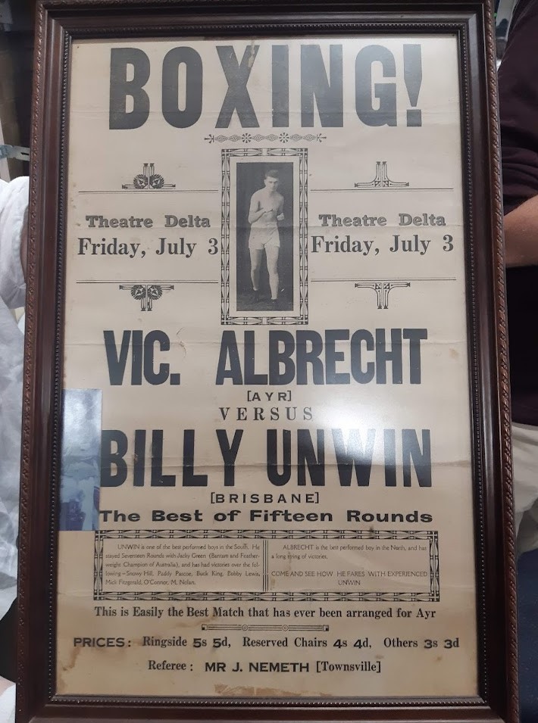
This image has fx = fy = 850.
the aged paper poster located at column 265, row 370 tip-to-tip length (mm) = 720
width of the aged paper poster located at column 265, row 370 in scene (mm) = 440
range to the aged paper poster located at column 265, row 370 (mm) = 940
